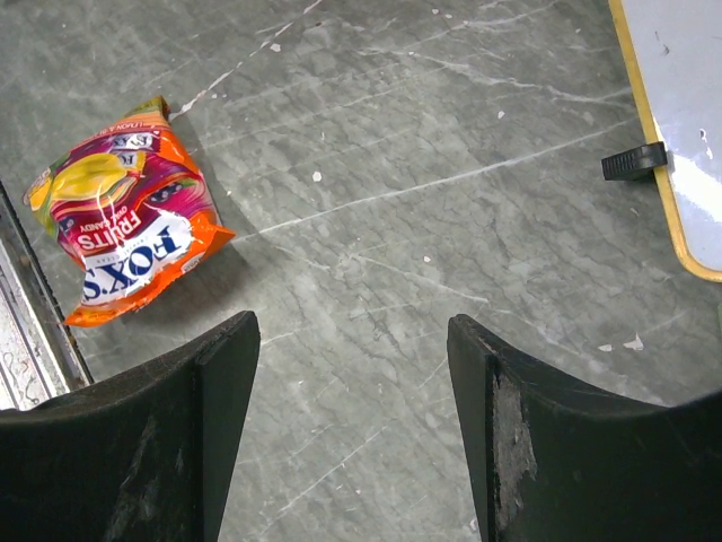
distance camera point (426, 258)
28.9 cm

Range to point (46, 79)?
38.2 cm

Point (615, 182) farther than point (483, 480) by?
16.4 cm

